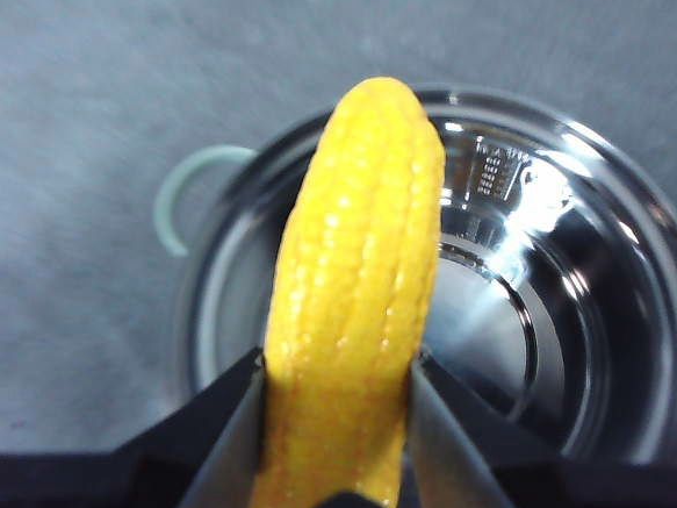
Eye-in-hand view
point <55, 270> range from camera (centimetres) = 41.3
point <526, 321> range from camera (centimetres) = 33.4
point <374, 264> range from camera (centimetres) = 10.9
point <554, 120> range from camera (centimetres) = 25.1
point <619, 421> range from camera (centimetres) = 24.0
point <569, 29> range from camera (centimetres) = 43.3
